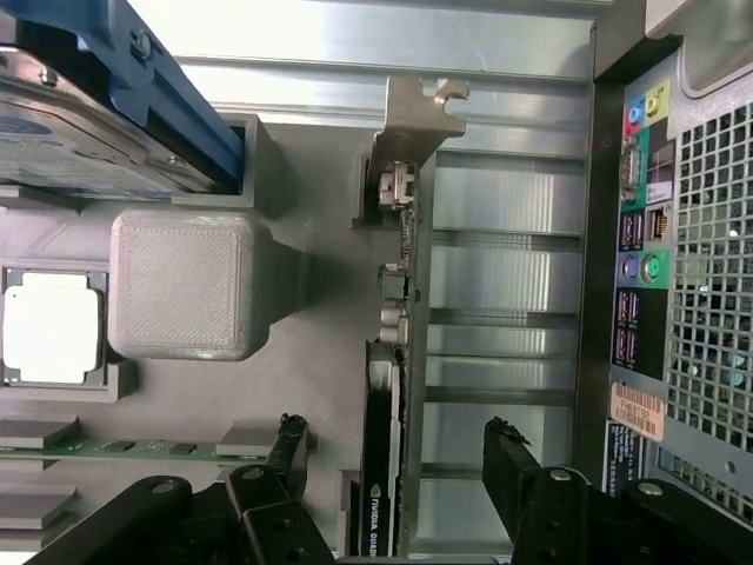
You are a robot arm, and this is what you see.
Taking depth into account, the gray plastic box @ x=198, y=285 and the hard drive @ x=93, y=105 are 4.7 centimetres apart.
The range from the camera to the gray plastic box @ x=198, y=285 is 8.5 centimetres.
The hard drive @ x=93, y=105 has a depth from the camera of 9.6 centimetres.
